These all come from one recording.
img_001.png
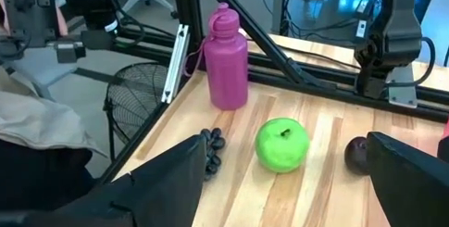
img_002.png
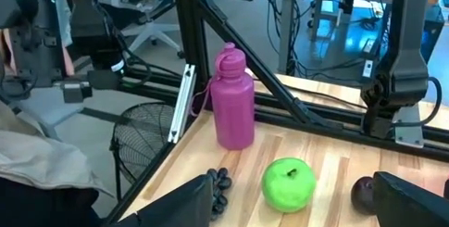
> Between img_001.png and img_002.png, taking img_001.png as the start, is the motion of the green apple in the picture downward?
Yes
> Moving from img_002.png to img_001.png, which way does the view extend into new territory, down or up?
Down
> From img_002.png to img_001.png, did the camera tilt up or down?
Down
